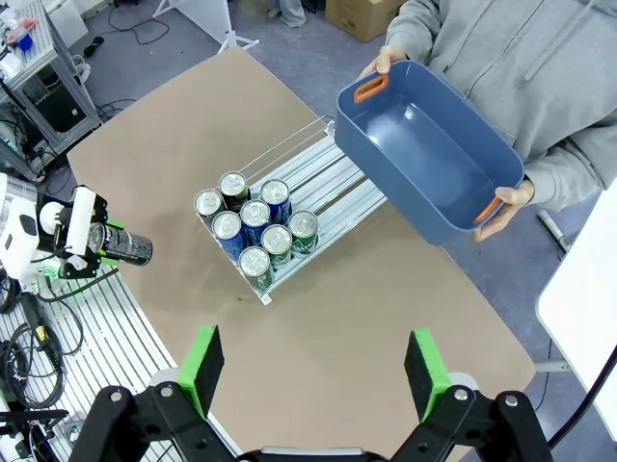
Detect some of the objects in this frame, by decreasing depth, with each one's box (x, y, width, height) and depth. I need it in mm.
metal can rack: [239, 117, 148, 188], 765 mm
blue soda can: [260, 179, 32, 46], 604 mm
blue soda can: [240, 199, 30, 47], 587 mm
green soda can: [288, 211, 30, 47], 586 mm
blue soda can: [212, 211, 35, 50], 580 mm
green soda can: [261, 224, 31, 46], 576 mm
green soda can: [238, 246, 36, 46], 563 mm

